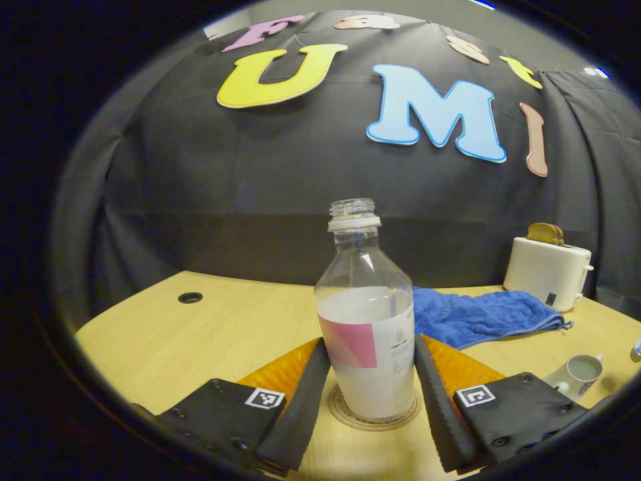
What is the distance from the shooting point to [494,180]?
0.420 m

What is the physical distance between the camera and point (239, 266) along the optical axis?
0.524 metres

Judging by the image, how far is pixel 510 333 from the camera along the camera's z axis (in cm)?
23.0

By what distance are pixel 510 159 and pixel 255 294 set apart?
81.4cm

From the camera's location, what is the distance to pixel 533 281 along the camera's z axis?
1.208 ft

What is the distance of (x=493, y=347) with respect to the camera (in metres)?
0.223

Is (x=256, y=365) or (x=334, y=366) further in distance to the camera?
(x=256, y=365)

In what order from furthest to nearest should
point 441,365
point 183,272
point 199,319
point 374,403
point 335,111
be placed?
point 183,272, point 335,111, point 199,319, point 374,403, point 441,365

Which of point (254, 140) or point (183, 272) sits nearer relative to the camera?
point (254, 140)

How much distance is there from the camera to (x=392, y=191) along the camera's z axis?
17.83 inches

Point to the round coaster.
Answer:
[345, 415]

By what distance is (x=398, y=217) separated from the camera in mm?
468

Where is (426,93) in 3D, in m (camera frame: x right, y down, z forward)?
(0.253, -0.455, 0.391)

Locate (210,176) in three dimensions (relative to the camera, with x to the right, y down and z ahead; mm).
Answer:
(-286, -179, 471)

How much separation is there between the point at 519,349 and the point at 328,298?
14.62 inches

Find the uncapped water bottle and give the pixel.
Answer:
[366, 314]

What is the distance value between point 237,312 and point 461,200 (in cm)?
58.8

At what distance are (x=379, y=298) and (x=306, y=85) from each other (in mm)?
582

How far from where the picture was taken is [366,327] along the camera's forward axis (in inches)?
3.86

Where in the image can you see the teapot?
[579,375]
